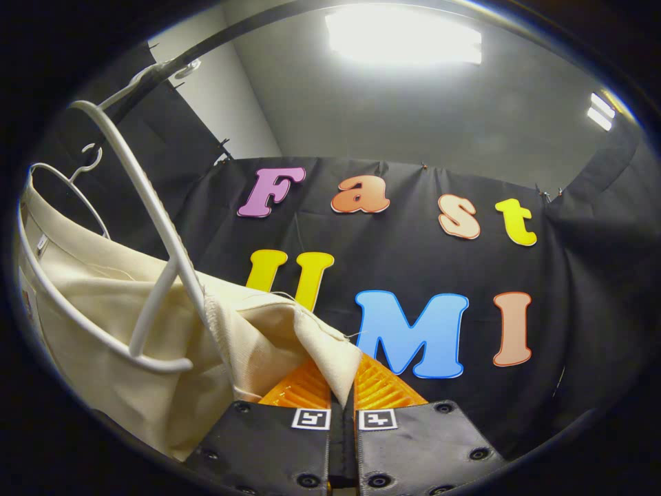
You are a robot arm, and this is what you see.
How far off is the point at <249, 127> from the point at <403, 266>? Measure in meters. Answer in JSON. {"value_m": 2.023}
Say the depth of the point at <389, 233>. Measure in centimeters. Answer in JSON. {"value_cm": 71.9}
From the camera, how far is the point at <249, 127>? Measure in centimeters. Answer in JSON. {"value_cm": 173.0}
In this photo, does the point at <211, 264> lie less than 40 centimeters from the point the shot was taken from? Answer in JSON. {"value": false}
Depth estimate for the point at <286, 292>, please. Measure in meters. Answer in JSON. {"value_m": 0.666}
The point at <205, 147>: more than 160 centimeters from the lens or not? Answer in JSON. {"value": false}
